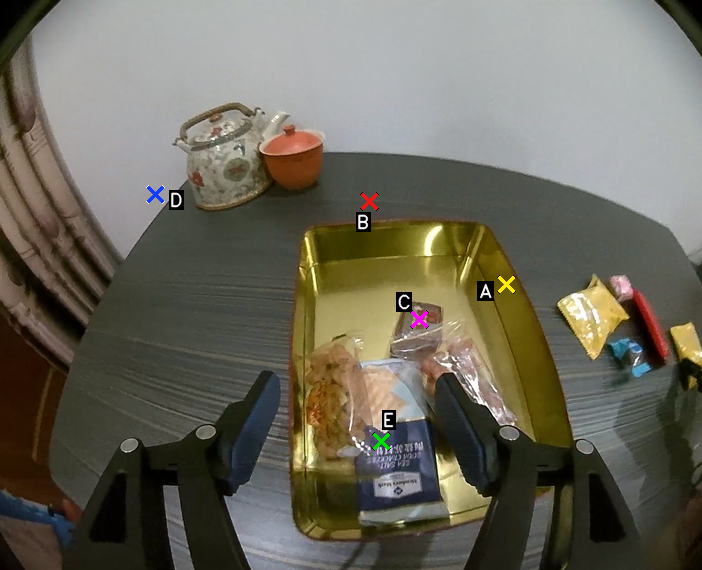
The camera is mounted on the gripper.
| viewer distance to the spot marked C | 0.202 m |
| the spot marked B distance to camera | 0.349 m |
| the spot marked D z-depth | 0.531 m |
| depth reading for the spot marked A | 0.215 m |
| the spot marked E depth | 0.157 m |
